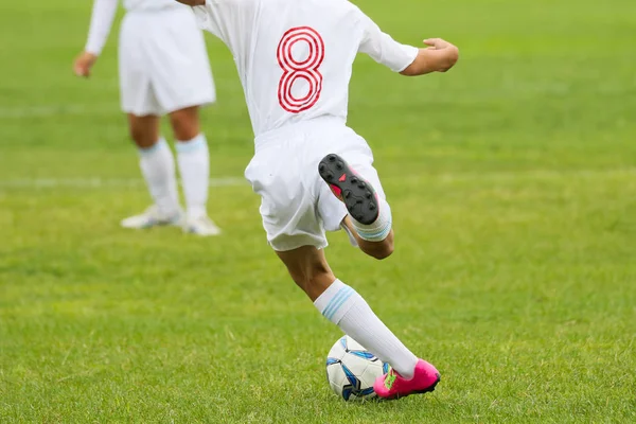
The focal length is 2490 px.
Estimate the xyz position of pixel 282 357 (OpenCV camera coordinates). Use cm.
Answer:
(-16, 68, 1158)

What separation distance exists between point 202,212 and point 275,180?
10012 mm

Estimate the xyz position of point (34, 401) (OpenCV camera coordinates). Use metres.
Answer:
(-1.15, 0.77, 10.10)

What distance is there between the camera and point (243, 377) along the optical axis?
10781 millimetres

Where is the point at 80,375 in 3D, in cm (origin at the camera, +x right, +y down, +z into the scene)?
(-107, 73, 1116)

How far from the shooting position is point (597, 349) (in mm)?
11289

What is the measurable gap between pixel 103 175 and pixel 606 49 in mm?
21583

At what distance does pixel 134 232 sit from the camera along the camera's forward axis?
19.3 meters

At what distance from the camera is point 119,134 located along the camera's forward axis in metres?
32.3

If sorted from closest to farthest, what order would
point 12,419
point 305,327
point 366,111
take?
point 12,419 < point 305,327 < point 366,111

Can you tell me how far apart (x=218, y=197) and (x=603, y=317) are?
9.53 metres

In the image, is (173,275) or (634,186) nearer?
(173,275)

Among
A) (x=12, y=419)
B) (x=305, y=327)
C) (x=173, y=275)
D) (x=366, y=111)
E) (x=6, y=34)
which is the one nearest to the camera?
(x=12, y=419)

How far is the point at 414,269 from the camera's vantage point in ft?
53.1

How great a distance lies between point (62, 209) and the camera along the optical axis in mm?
21047

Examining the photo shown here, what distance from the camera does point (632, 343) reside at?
37.3ft

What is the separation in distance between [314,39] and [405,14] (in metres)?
54.5

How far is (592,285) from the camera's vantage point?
14758mm

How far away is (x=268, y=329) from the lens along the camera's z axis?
13.2 metres

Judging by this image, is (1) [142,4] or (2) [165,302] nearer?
(2) [165,302]

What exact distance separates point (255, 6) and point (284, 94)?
359mm

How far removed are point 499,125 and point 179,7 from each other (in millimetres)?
11799

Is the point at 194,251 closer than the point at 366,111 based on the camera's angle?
Yes
